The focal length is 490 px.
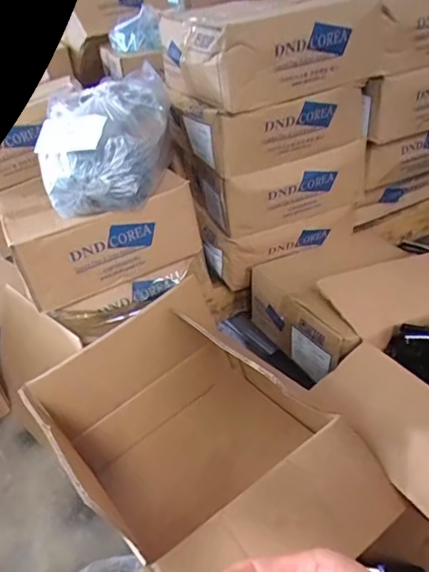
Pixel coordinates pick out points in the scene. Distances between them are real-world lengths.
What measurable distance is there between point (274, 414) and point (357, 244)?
0.541 metres

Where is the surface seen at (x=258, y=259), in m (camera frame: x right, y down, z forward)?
(0.093, -0.057, 1.047)

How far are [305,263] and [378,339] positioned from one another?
1.002 ft

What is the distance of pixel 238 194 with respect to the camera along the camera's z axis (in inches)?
36.64

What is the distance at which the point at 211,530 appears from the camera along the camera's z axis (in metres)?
0.602

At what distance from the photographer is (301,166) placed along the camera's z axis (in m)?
0.970

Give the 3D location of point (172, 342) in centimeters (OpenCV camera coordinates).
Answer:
(-7.2, 9.6, 83.7)

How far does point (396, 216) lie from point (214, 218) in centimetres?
50.4

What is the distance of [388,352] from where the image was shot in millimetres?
804

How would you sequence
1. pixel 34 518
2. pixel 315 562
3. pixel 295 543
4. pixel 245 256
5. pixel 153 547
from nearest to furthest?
pixel 315 562 < pixel 295 543 < pixel 153 547 < pixel 34 518 < pixel 245 256

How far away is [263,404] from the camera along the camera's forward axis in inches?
32.52

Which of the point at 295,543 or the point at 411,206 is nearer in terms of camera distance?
the point at 295,543

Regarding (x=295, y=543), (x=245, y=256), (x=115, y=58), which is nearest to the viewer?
(x=295, y=543)

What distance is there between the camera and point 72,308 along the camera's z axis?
89.4cm

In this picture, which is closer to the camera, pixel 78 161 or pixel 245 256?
pixel 78 161

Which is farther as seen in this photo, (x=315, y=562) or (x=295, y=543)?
(x=295, y=543)

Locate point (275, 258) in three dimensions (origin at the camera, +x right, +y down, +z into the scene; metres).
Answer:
(0.132, -0.058, 1.053)

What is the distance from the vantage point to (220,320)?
117.2 centimetres

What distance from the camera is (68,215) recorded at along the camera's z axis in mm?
837

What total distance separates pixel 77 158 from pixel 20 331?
40.3 cm

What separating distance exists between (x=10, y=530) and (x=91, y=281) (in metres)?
0.428

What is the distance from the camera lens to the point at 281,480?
0.628 m

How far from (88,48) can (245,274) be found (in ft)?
3.714
